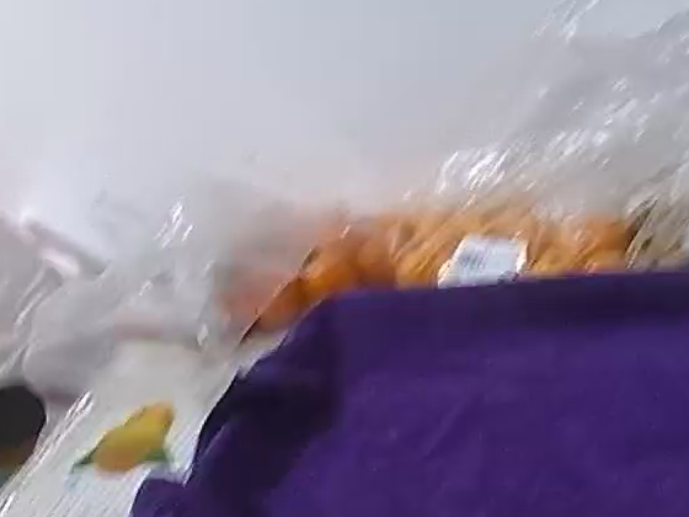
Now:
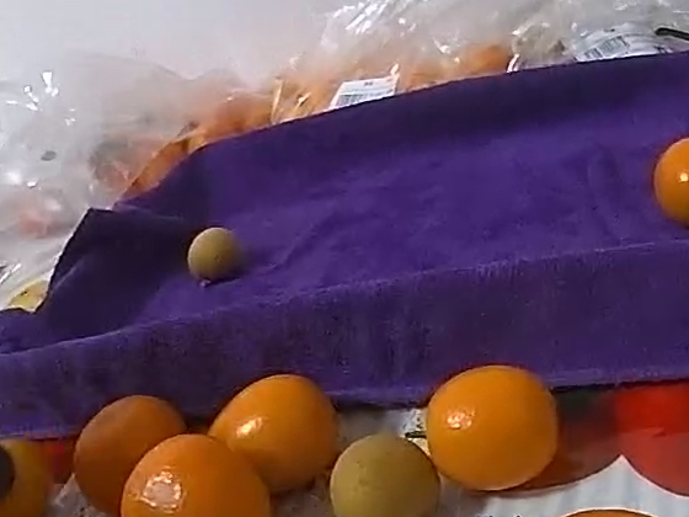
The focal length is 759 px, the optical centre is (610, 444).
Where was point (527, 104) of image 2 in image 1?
[653, 302]
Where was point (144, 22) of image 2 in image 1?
[255, 132]
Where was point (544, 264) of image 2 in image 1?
out of view
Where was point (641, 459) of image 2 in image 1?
out of view
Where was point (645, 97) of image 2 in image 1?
out of view
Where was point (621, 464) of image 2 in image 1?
out of view
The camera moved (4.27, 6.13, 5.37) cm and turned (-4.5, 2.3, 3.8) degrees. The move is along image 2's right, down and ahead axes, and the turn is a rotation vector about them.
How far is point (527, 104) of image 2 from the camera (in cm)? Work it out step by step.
Match in image 1: (653, 302)
Lens distortion: too large to triangulate
Estimated depth ≈ 35.9 cm
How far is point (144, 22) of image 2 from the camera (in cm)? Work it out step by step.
Match in image 1: (255, 132)
Lens distortion: too large to triangulate
Estimated depth ≈ 46.0 cm
